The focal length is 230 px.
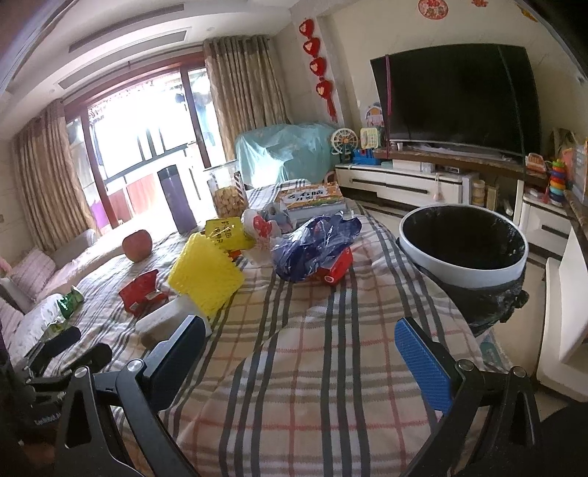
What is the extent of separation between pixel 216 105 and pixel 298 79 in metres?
1.032

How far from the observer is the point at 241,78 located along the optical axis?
2.056 metres

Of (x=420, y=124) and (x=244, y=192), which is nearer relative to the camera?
(x=244, y=192)

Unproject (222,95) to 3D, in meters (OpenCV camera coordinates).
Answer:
(-0.870, -1.785, 2.019)

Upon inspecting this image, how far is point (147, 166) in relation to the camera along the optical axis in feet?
10.000

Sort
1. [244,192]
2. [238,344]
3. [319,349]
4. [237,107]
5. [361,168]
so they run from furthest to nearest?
[237,107] → [361,168] → [244,192] → [238,344] → [319,349]

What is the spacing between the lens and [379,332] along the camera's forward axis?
18.6 cm

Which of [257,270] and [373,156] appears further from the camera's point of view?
[373,156]

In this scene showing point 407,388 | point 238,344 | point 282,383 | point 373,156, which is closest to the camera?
point 407,388

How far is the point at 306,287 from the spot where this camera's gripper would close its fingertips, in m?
0.144

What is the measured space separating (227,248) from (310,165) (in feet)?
5.789

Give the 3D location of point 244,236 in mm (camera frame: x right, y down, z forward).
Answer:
(-72, -21, 297)

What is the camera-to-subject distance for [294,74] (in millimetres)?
2170

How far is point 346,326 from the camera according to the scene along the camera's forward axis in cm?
20.4

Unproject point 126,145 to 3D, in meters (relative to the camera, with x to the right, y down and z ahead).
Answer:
(-2.912, -1.808, 2.664)

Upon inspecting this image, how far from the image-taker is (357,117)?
185.6cm

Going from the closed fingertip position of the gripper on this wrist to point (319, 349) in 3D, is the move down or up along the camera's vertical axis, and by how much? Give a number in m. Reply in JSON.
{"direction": "down", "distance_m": 0.052}

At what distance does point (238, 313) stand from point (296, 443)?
0.544 feet

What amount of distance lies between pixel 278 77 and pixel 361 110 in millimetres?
1385

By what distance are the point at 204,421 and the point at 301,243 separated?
18.9 cm

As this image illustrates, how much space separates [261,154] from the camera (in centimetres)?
201.2

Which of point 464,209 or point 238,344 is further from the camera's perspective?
point 464,209

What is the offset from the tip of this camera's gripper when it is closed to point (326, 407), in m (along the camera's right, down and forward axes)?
(0.020, 0.082, 0.013)

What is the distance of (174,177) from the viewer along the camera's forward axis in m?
0.533

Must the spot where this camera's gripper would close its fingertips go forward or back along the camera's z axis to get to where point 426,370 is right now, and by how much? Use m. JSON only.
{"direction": "back", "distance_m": 0.062}

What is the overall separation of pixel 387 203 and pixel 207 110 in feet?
8.098

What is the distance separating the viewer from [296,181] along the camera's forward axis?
29.95 inches
